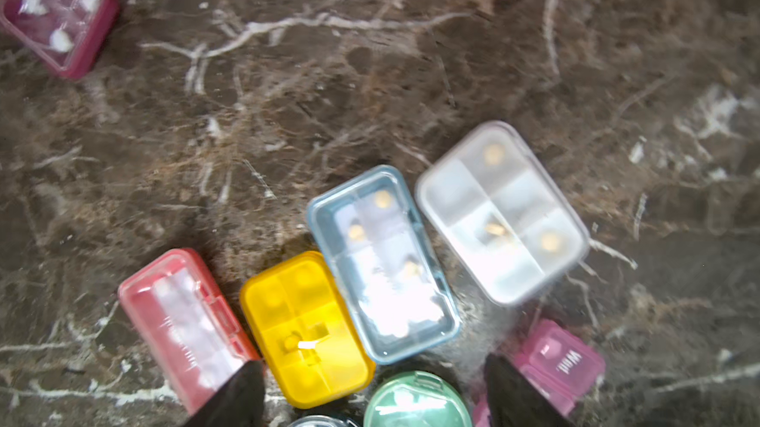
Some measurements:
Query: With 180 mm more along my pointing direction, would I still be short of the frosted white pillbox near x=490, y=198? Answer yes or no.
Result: No
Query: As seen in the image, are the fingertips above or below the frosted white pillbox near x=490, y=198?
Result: The fingertips appear below the frosted white pillbox near x=490, y=198 in the image.
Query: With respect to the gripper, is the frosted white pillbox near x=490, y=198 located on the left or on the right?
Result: For the frosted white pillbox near x=490, y=198, it's right.
